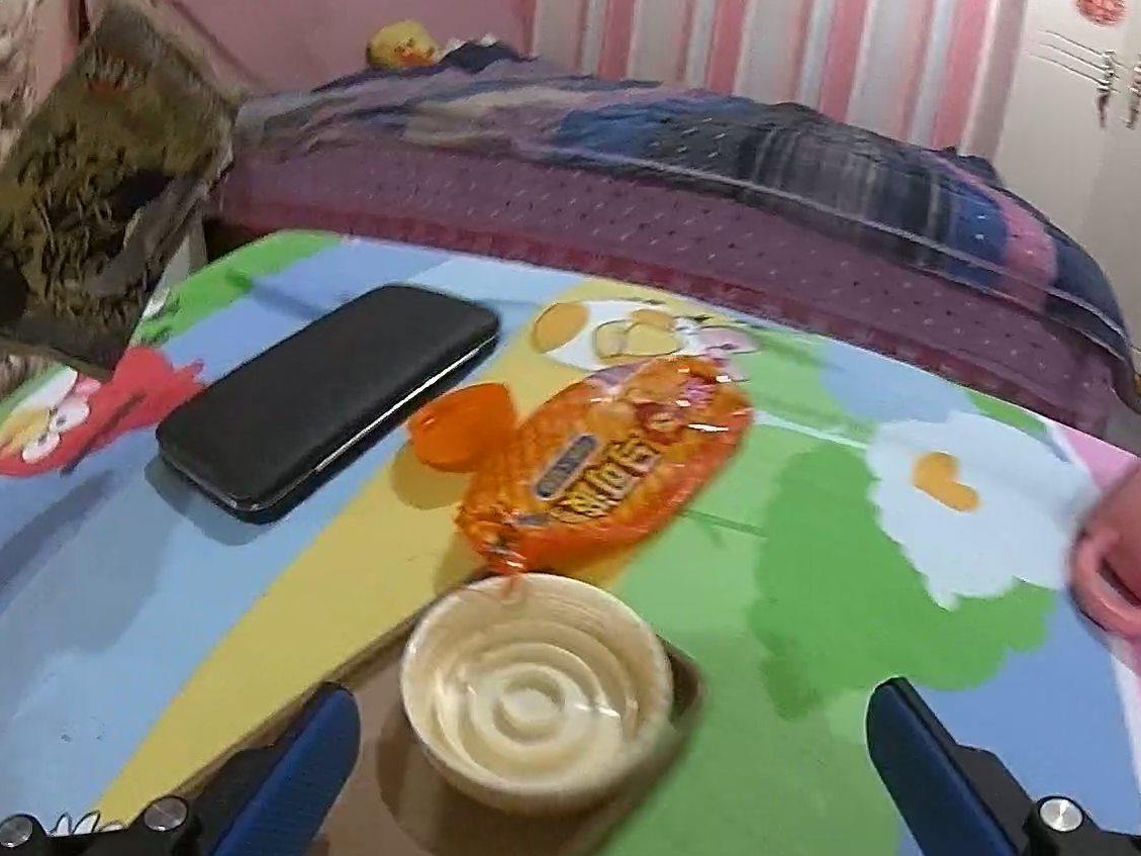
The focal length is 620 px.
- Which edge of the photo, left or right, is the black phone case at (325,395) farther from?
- right
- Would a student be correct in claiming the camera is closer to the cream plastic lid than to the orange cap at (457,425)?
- yes
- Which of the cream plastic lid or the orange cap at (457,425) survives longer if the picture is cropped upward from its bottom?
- the orange cap
